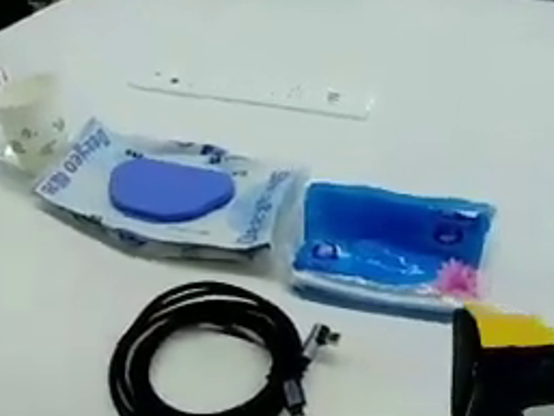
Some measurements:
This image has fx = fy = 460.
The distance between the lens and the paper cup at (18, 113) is 14.4 in.
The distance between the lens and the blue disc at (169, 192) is 14.9 in.
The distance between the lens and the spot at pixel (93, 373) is 10.4 in.
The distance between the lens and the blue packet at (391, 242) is 12.4 in.
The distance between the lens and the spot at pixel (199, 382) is 10.6 in.
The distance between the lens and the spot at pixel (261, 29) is 27.9 in.
